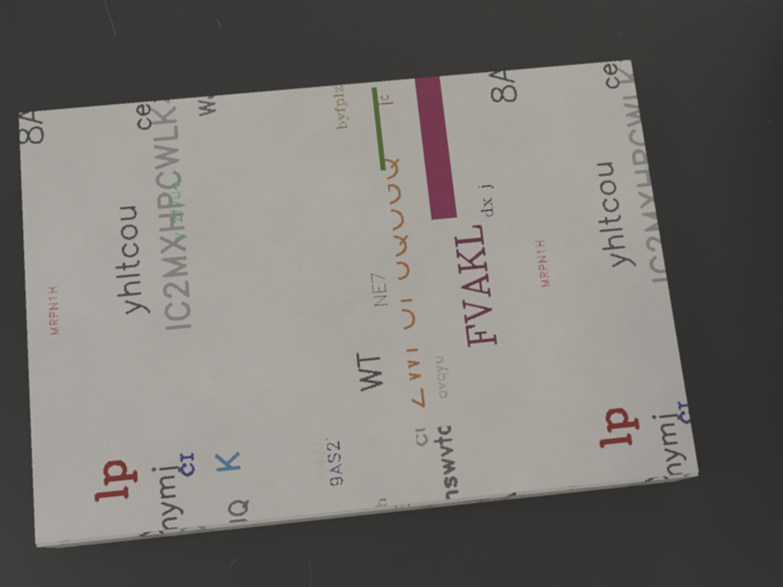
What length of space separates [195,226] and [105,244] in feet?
0.098

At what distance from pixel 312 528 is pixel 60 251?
0.125 m

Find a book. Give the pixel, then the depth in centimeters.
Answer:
(345,303), 38.0 centimeters

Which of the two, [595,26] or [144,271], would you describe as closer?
[144,271]

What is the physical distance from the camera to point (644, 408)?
1.231 feet

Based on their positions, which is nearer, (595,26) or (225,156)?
(225,156)

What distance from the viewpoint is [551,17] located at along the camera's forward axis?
437 mm

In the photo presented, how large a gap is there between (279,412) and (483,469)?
6.8 cm

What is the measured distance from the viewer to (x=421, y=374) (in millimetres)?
375

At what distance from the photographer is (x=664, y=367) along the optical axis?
0.379 meters

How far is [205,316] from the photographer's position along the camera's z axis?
37.7cm

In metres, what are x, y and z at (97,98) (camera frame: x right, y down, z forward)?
(-0.108, -0.072, 0.424)

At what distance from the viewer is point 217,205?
1.266ft

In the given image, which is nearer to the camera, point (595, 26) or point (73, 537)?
point (73, 537)

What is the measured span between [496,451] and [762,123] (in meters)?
0.166

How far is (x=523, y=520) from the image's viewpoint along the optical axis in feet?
1.295

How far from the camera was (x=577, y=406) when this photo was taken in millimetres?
375

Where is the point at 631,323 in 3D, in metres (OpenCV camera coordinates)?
(0.079, 0.010, 0.382)
